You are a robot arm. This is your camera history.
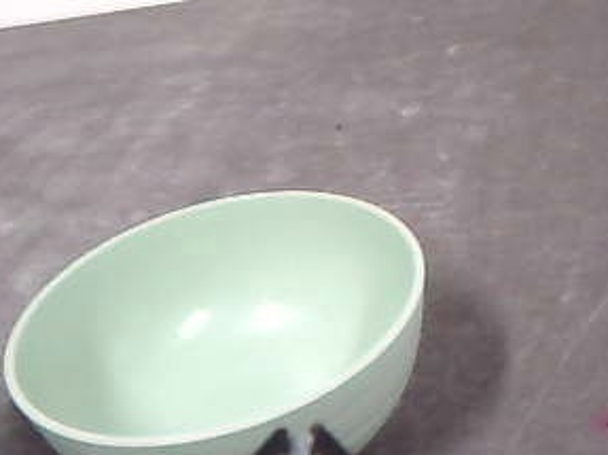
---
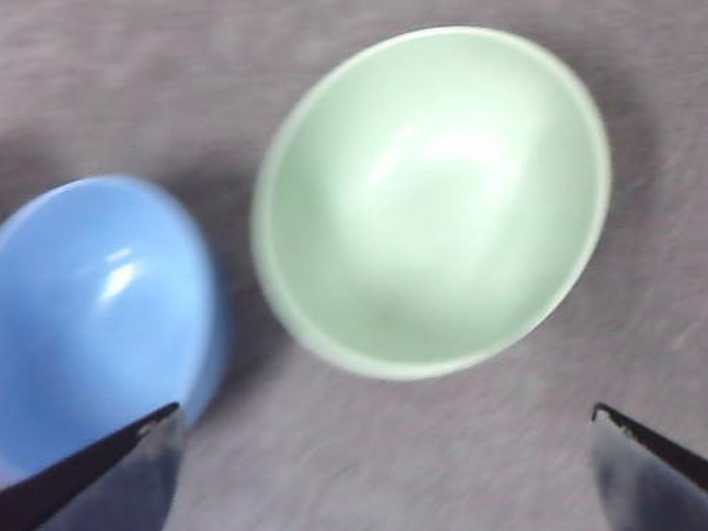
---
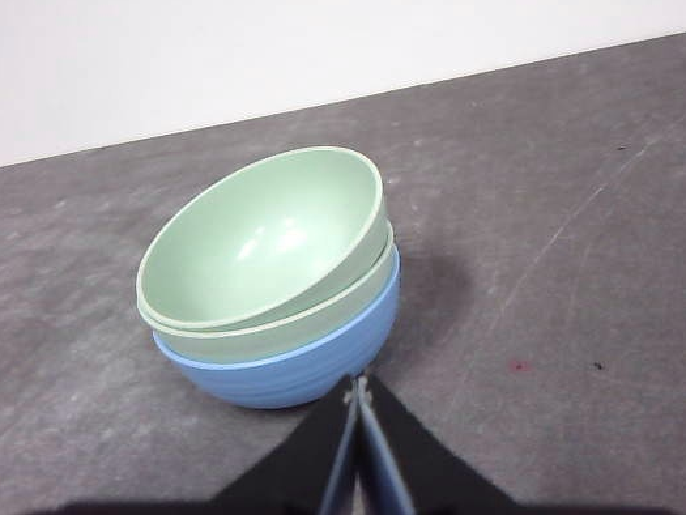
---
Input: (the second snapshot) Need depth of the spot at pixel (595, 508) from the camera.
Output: Approximately 24.4 centimetres.
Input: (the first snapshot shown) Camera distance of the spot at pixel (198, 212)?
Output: 36.6 centimetres from the camera.
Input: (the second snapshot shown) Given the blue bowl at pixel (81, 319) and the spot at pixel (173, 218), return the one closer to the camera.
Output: It's the spot at pixel (173, 218).
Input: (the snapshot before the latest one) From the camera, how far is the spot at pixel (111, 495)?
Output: Estimated at 10.2 centimetres.
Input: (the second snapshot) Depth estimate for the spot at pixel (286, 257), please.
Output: About 27.1 centimetres from the camera.
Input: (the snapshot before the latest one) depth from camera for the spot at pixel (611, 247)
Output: I'd estimate 26.7 centimetres.
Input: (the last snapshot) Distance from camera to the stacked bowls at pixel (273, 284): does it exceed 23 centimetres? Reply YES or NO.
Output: YES.
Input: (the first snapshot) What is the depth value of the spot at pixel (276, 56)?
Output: 64.6 centimetres or so.
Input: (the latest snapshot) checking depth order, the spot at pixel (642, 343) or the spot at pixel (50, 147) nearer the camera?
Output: Should be the spot at pixel (642, 343).
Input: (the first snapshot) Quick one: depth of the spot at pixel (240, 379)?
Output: 35.0 centimetres from the camera.
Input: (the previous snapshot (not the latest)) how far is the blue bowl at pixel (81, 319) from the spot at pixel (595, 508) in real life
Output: Straight line: 26.5 centimetres.
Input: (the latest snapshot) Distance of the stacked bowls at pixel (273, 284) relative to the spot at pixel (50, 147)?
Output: ~65.9 centimetres
